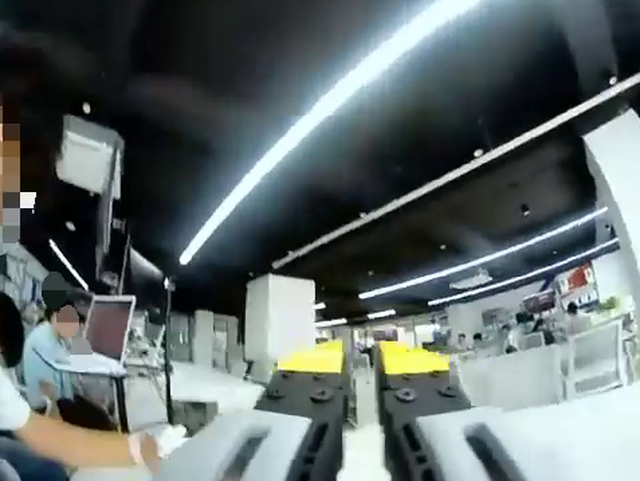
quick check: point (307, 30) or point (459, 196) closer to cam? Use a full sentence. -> Between point (307, 30) and point (459, 196), the one that comes first in depth is point (307, 30).
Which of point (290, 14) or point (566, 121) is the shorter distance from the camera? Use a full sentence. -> Between point (566, 121) and point (290, 14), the nearer to the camera turns out to be point (290, 14).
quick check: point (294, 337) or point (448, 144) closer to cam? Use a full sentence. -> Out of point (294, 337) and point (448, 144), closest to the camera is point (448, 144).
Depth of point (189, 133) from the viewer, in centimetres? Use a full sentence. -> Point (189, 133) lies at roughly 240 cm from the camera.
